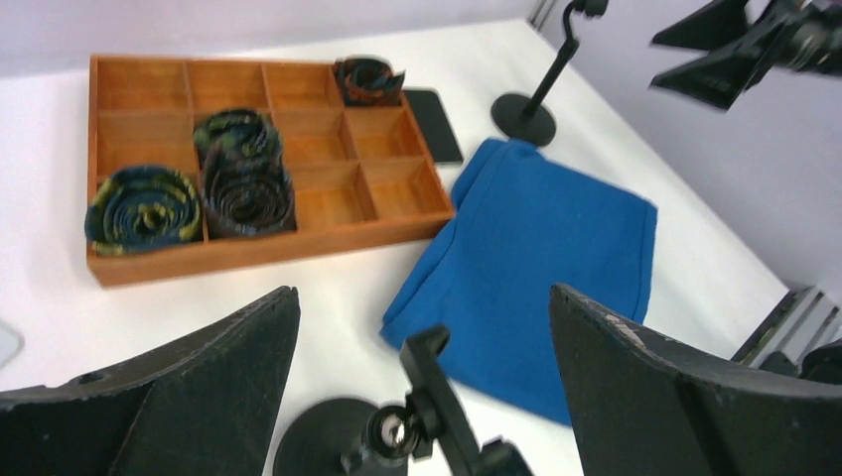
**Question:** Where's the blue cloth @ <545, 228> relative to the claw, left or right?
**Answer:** right

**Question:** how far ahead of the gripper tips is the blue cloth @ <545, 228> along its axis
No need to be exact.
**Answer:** 0.27 meters

